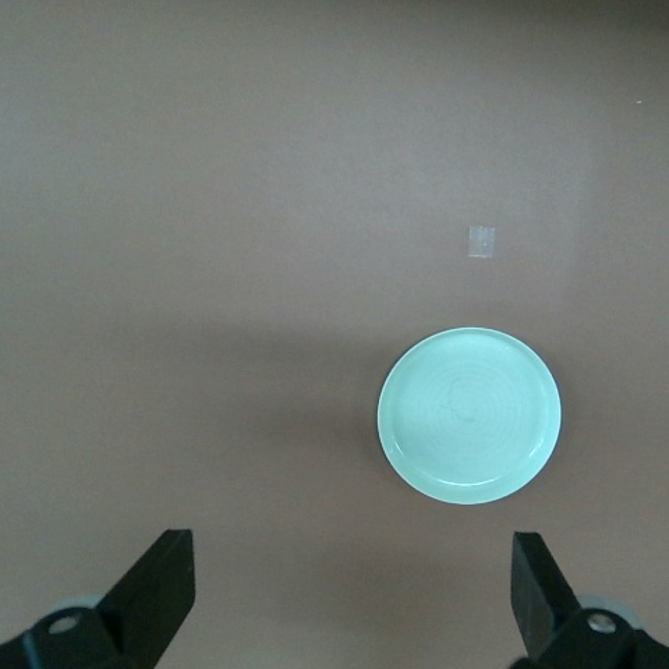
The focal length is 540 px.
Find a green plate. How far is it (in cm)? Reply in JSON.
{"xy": [470, 403], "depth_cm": 55.5}
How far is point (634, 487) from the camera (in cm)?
57.0
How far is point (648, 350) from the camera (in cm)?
54.5
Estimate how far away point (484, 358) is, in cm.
54.6
